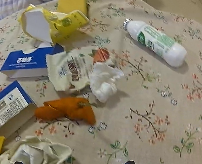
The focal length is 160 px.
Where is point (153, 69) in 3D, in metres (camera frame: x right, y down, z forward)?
(0.079, -0.021, 0.231)

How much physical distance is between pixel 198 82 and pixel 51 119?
0.23m

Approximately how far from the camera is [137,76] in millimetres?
224

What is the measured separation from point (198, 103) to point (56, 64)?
0.21 metres

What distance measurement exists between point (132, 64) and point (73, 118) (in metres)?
0.12

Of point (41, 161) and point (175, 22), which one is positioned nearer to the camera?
point (41, 161)

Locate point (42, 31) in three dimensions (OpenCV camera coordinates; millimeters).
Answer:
(-96, -94, 253)

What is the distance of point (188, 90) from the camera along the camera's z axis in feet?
0.68

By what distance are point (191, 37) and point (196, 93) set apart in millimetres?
146

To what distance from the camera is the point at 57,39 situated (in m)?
0.25

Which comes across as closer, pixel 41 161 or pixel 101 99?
pixel 41 161

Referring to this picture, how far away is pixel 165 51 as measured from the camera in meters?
0.23

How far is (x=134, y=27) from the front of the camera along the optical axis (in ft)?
0.83

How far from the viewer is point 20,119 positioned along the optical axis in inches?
6.75

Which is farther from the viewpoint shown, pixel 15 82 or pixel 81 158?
pixel 15 82

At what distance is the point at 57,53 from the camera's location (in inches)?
9.04

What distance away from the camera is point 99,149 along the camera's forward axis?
16.1 centimetres
